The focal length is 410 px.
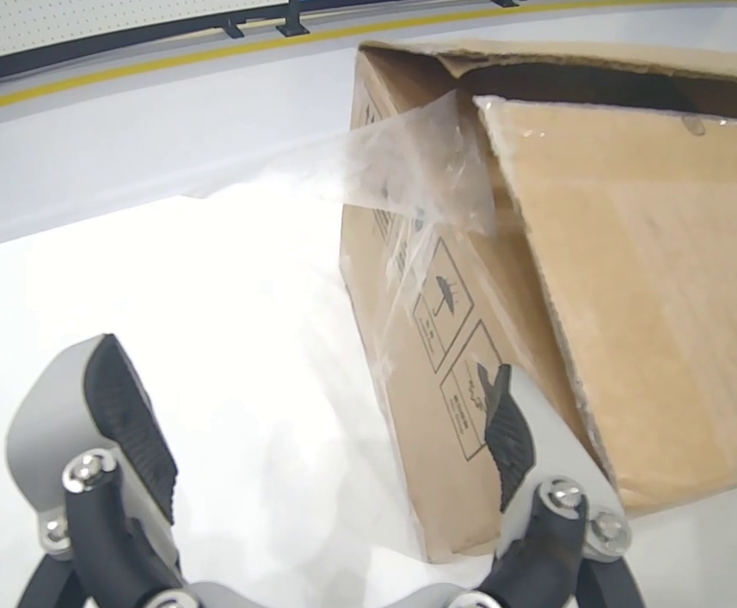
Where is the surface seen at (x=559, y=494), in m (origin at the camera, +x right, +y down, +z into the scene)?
(0.038, 0.038, 0.082)

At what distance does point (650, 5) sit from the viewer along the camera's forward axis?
313.9 centimetres

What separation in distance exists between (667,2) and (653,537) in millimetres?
4393

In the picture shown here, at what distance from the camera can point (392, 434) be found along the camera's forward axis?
0.849ft

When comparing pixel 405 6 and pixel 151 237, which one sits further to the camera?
pixel 405 6

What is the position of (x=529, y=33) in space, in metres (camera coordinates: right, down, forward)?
(0.887, -1.507, 2.481)

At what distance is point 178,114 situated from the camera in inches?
65.33

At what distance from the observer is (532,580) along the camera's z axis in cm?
6.4

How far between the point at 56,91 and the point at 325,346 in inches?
83.36

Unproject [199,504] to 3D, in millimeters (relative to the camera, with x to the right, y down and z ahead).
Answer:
(-100, 119, 223)

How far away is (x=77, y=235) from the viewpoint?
0.335 m

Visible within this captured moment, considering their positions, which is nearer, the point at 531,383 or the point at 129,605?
the point at 129,605

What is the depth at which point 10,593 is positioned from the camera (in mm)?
178

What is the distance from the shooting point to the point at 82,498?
67mm

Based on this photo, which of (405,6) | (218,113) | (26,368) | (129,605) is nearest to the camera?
(129,605)

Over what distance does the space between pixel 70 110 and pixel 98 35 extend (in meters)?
0.431

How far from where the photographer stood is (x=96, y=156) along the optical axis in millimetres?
1444

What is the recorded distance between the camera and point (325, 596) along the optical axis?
203 millimetres

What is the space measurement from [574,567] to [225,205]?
1.238 feet

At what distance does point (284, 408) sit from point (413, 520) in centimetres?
10.7

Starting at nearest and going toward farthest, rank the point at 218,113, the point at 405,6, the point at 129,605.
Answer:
1. the point at 129,605
2. the point at 218,113
3. the point at 405,6

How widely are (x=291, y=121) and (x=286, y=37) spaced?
0.763 m

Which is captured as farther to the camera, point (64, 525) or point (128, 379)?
point (128, 379)
